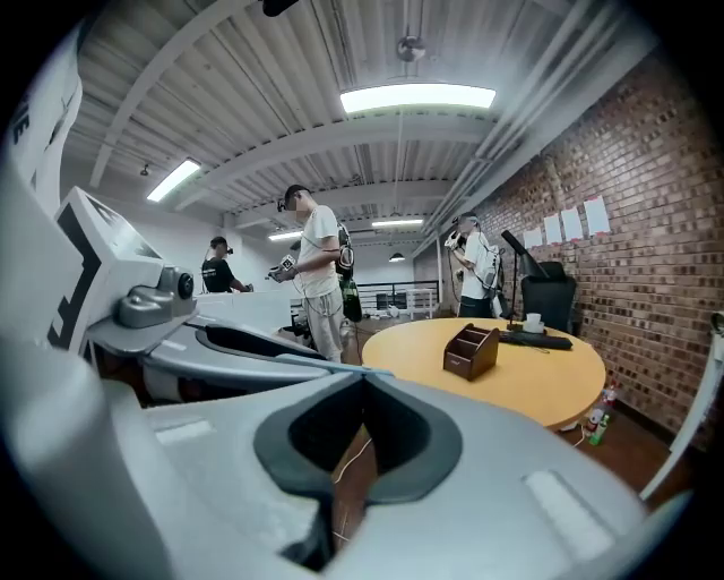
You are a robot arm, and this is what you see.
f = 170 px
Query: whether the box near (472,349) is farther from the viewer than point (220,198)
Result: nope
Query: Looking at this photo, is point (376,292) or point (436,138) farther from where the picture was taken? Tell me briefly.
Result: Point (376,292) sits farther back.
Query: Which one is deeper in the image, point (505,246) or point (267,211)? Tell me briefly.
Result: Point (267,211) is the more distant one.
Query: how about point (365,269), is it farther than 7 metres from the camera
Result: nope
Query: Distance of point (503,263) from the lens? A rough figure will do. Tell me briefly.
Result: I'd estimate 2.2 metres.
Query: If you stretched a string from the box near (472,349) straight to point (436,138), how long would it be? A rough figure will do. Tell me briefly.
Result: Looks like 2.3 metres.
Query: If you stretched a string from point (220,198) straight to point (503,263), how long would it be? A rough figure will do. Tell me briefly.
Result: It's about 5.5 metres.
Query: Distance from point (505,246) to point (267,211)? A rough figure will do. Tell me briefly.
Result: About 4.7 metres.
